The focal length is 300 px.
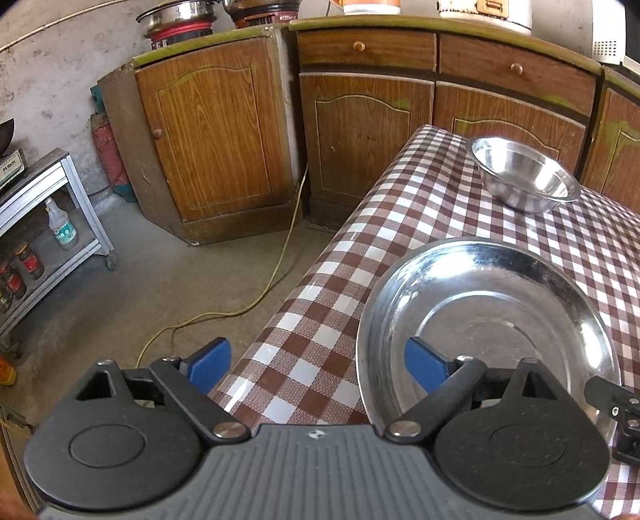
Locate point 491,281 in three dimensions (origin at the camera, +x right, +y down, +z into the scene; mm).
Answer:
(149, 9, 227)

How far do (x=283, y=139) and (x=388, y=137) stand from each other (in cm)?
31.5

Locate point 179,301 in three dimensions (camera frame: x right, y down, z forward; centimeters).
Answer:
(-43.4, 9.7, 84.8)

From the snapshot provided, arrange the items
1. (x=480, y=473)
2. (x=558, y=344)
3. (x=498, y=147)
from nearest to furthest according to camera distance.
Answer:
(x=480, y=473) < (x=558, y=344) < (x=498, y=147)

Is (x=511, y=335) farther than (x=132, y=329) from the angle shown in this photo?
No

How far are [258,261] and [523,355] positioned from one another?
0.84 metres

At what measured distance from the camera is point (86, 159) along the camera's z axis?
1.18 metres

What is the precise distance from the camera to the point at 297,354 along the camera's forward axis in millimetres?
197

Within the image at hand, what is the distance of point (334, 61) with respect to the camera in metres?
0.63

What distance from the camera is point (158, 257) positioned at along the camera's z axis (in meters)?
1.00

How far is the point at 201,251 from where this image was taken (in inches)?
39.46

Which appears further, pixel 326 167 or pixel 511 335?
pixel 326 167

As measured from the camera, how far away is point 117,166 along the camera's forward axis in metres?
1.17

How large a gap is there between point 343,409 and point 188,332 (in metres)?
0.71

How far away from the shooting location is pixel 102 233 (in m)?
0.89

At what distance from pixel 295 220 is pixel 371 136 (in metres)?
0.41

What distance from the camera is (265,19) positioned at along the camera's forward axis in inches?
27.12

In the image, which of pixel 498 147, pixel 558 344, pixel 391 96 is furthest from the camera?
pixel 391 96

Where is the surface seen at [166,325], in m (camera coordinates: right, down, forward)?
(-0.449, 0.161, 0.784)

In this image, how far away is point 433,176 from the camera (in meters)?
0.36

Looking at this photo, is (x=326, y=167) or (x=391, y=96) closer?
(x=391, y=96)

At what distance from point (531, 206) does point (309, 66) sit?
0.67 m

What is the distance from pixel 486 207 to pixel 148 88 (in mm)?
856
